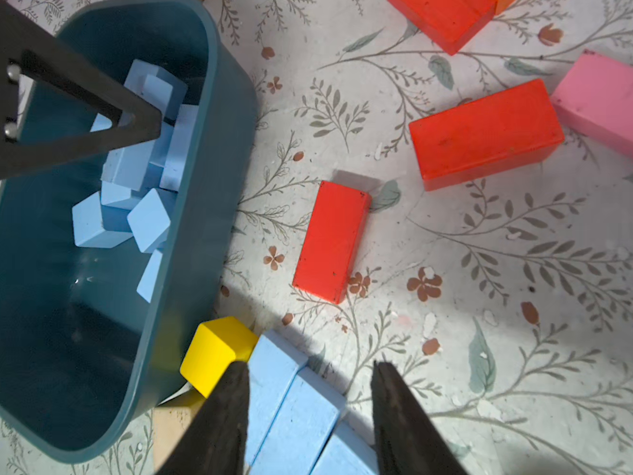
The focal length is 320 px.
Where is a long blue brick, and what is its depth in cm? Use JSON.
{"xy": [344, 471], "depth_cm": 16.1}
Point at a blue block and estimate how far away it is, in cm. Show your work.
Pixel: (312, 405)
Edges: (272, 424), (322, 449)
Apparent size = sqrt((322 - 272)**2 + (449 - 424)**2) = 56 px
Real size ~ 2.9 cm
Depth = focal length * real size / apparent size = 320 * 2.9 / 56 = 16.6 cm
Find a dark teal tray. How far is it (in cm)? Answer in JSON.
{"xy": [74, 353], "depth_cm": 23.7}
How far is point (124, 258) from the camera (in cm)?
25.5
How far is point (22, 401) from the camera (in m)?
0.191
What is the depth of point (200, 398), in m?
0.192
